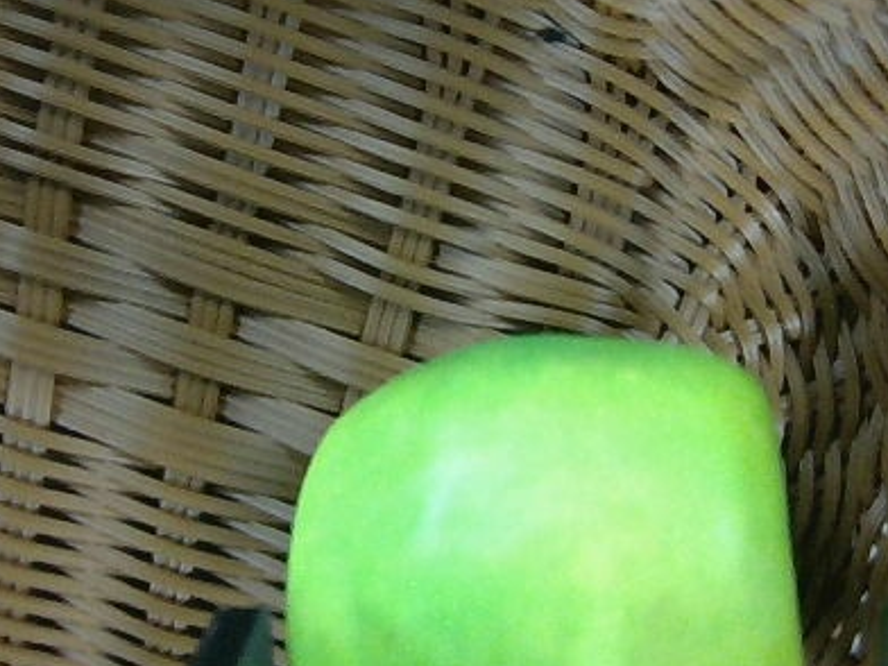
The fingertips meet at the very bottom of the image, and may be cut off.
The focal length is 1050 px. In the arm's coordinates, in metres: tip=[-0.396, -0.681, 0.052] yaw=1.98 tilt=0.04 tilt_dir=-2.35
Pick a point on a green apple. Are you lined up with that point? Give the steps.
Green apple: pixel (542, 587)
Going straight down, the gripper lands at: (574, 639)
Error right in the picture: about -0.005 m
Error up in the picture: about 0.018 m
Picture right, in the arm's axes = (cos(yaw), sin(yaw)) = (cos(1.98), sin(1.98)) = (-0.398, 0.917)
Picture up, in the arm's axes = (-sin(yaw), cos(yaw)) = (-0.917, -0.398)
Move = error right * picture right + error up * picture up = -0.005 * (-0.398, 0.917) + 0.018 * (-0.917, -0.398) = (-0.015, -0.012) m
Target = tip + move = (-0.396, -0.681) + (-0.015, -0.012) = (-0.411, -0.693) m
Distance to move = sqrt((-0.015)^2 + (-0.012)^2) = 0.019 m
Lined up (within 0.02 m)? 0.019 < 0.02, so yes
